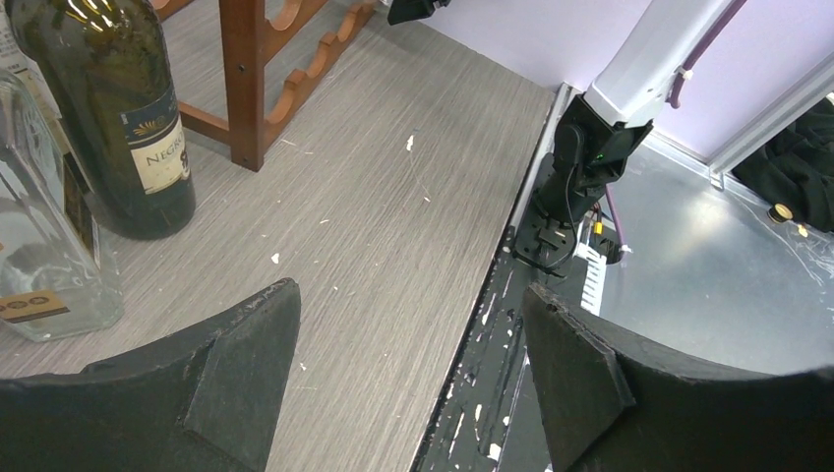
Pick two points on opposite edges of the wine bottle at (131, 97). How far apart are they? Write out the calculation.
Actual size ≈ 7.1 cm
Endpoints: (64, 127), (171, 80)
Size in the image = √((171 − 64)² + (127 − 80)²) = 117 px
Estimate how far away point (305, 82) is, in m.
0.504
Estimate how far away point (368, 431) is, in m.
0.340
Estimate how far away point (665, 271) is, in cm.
54.2
